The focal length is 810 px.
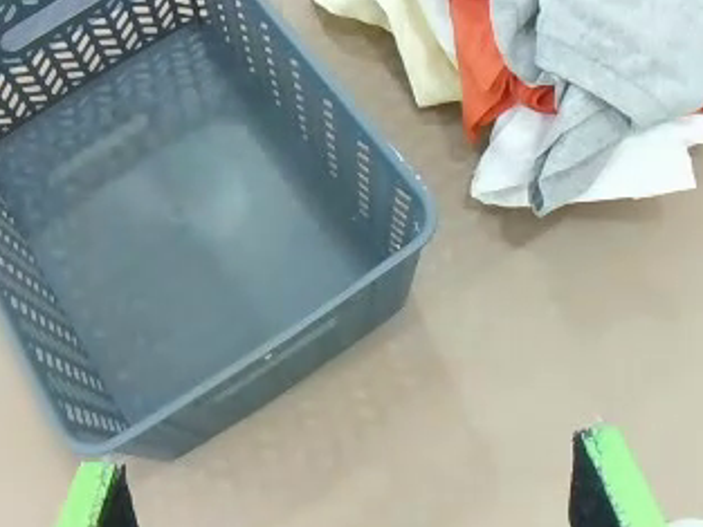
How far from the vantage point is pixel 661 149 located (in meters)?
0.484

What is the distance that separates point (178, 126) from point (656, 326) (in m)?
0.359

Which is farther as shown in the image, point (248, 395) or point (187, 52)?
point (187, 52)

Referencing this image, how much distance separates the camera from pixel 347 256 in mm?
533

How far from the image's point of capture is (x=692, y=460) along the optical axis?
0.476m

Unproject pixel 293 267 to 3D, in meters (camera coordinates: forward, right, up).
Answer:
(0.532, -0.038, -0.003)

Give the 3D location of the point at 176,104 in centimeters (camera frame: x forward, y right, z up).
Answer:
(57.7, -12.8, 11.6)

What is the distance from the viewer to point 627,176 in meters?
0.492

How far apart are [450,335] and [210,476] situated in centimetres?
17.5

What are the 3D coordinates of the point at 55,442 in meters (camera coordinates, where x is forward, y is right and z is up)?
(0.499, -0.192, -0.119)

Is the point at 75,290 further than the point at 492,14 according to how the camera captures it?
Yes

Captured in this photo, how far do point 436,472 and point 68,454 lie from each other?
23.5 cm

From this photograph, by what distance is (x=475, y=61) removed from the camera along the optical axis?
0.484 m

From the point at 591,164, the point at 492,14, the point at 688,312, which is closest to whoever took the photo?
the point at 492,14

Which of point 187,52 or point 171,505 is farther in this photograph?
point 187,52

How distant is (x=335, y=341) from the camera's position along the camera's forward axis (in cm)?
47.1

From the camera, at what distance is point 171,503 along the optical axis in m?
0.484

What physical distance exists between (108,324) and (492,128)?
295mm

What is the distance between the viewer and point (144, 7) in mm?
562

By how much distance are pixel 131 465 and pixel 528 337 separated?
265 millimetres

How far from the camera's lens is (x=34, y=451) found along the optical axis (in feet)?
1.633

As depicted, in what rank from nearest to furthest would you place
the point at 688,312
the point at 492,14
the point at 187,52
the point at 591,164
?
the point at 492,14 < the point at 591,164 < the point at 688,312 < the point at 187,52

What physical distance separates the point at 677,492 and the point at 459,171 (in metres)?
0.259
